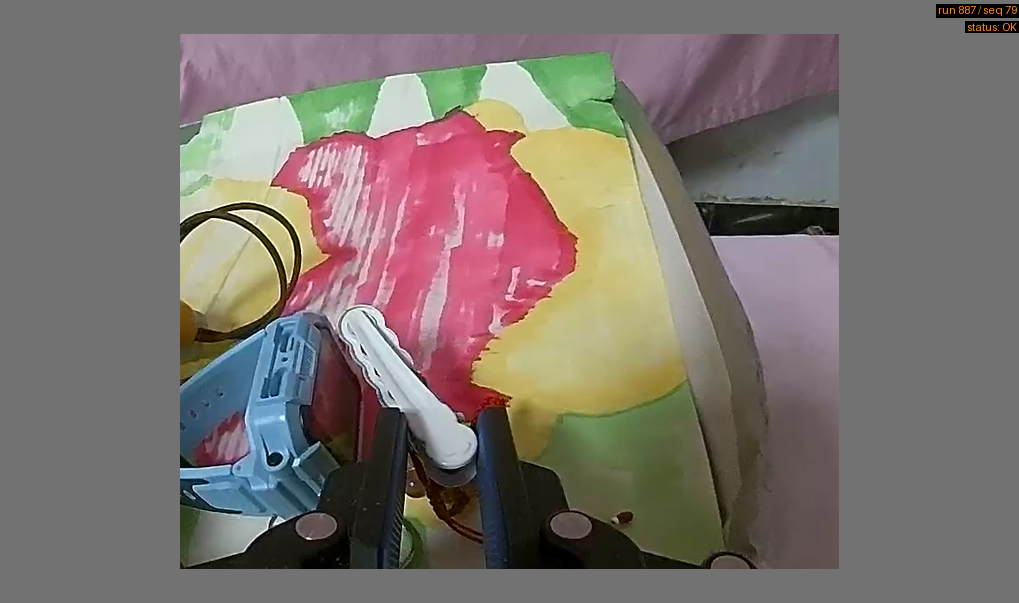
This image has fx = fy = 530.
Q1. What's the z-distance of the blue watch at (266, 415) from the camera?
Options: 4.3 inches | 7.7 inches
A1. 4.3 inches

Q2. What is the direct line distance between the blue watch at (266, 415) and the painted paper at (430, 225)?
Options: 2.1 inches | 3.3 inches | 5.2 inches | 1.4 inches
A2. 5.2 inches

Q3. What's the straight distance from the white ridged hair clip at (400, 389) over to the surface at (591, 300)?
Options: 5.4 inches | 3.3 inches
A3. 3.3 inches

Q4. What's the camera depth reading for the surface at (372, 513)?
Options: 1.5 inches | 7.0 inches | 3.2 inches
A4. 3.2 inches

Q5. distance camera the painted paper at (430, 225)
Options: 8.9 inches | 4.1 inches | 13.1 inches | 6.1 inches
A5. 8.9 inches

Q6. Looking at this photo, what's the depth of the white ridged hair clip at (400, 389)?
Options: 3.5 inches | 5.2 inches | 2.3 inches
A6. 5.2 inches

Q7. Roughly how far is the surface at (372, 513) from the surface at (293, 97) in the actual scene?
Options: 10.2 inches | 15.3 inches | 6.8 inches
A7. 10.2 inches

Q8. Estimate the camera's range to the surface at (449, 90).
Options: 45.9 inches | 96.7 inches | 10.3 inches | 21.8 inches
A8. 10.3 inches

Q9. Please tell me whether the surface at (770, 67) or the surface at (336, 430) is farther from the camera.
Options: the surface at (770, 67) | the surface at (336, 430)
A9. the surface at (770, 67)

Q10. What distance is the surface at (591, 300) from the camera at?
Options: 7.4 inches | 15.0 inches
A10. 7.4 inches

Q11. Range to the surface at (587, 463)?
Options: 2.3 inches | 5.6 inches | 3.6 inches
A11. 5.6 inches

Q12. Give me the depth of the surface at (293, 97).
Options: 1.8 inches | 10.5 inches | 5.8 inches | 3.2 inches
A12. 10.5 inches

